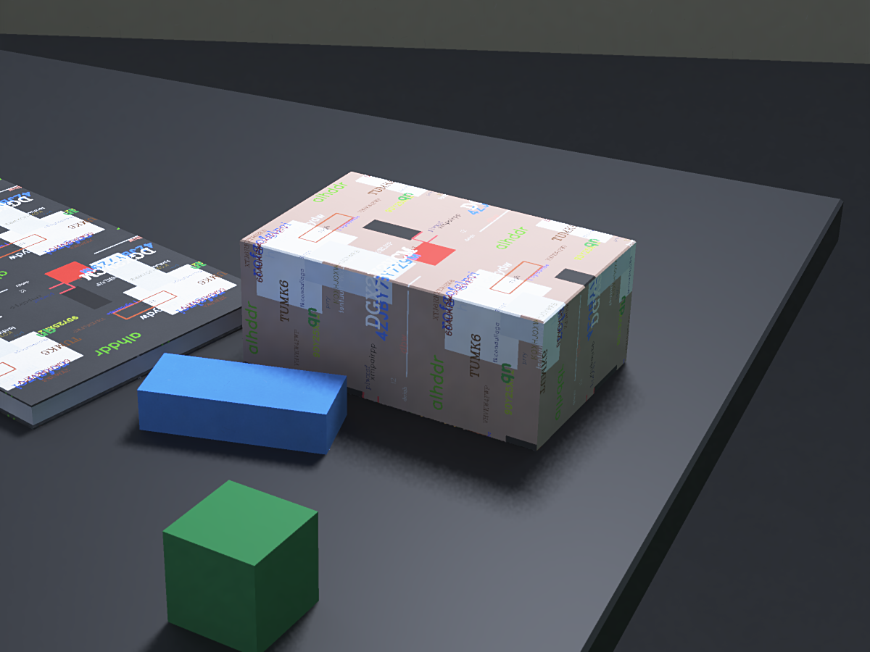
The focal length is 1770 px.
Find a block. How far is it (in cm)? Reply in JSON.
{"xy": [243, 403], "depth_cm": 78.9}
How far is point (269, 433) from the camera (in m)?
0.793
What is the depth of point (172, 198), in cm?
103.9
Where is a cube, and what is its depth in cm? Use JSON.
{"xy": [241, 566], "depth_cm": 64.7}
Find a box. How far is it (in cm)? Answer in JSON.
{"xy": [439, 305], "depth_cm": 79.1}
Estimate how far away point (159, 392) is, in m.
0.796
